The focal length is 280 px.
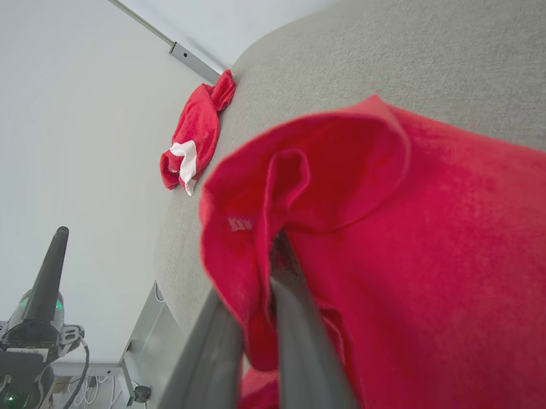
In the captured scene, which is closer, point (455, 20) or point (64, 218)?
point (455, 20)

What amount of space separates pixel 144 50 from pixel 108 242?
606 millimetres

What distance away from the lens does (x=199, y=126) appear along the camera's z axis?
1.480ft

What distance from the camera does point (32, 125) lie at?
76.3cm

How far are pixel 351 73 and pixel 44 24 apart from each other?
0.905 meters

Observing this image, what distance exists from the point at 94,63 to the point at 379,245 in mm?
968

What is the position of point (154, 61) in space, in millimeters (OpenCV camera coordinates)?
(-367, -443, 884)

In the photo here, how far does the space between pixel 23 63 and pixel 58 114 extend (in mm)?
141

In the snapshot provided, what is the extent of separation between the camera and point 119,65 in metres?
0.839

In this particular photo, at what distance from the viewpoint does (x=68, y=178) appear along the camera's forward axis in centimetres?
83.2

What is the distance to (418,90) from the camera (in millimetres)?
182

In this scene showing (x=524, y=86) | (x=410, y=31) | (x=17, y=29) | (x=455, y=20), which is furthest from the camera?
(x=17, y=29)

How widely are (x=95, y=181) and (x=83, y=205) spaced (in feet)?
0.281

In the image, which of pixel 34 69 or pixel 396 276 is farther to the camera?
pixel 34 69

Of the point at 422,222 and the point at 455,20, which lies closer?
the point at 422,222

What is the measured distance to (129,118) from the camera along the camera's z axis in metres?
0.878

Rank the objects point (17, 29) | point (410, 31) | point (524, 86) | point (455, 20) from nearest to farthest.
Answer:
point (524, 86) → point (455, 20) → point (410, 31) → point (17, 29)

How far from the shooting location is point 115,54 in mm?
828

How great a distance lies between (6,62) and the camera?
0.709m

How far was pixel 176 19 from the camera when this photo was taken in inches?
31.12

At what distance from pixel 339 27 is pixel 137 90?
77.8 centimetres

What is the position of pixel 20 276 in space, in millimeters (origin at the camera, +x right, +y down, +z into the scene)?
(-745, 210, 775)

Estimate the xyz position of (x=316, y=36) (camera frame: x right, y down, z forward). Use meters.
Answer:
(0.048, -0.188, 0.323)
